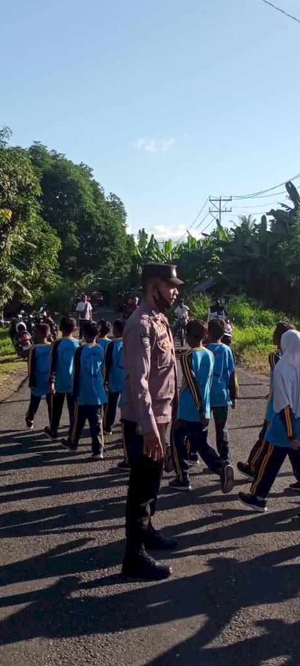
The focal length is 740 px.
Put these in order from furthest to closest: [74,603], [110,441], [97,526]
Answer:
[110,441] > [97,526] > [74,603]

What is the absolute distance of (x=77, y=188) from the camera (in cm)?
4477

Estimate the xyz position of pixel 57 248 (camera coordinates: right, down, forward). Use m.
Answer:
(-3.32, -3.06, 26.97)

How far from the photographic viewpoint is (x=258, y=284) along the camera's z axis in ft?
104

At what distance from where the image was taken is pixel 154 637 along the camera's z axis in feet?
13.3

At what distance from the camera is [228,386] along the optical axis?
26.0ft

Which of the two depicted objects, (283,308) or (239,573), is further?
(283,308)

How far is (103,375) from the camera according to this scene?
871 centimetres

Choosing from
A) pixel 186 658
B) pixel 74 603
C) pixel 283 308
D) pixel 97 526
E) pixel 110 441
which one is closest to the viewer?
pixel 186 658

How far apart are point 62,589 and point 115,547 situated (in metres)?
0.81

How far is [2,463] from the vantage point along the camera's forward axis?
835 cm

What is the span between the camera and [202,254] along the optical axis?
124 feet

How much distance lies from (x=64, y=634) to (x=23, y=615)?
14.8 inches

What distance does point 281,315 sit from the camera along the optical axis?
2888cm

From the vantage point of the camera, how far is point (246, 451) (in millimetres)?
8722

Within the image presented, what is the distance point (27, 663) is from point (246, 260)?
2880 centimetres

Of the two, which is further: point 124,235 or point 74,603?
point 124,235

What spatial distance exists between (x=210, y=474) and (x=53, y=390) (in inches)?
104

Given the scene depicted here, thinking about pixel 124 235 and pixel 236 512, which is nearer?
pixel 236 512

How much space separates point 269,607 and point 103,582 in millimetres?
1114

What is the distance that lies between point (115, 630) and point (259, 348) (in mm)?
17040

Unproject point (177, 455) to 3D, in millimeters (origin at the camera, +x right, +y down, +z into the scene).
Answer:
(261, 1174, 7113)

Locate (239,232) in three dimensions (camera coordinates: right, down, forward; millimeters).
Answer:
(3970, -4436, 32752)
